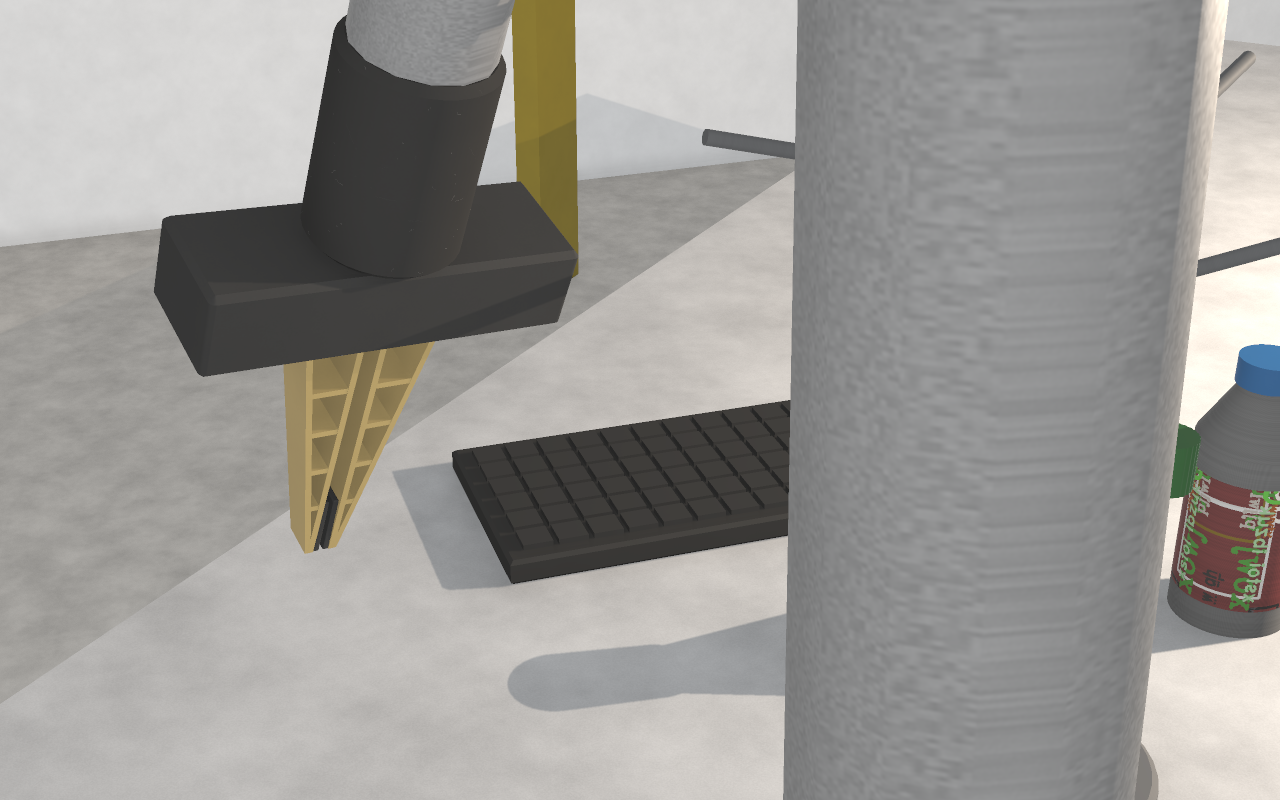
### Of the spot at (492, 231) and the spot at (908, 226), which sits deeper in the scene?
the spot at (492, 231)

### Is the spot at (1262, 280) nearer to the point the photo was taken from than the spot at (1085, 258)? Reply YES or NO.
NO

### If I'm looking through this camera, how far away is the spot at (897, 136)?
~18.6 cm

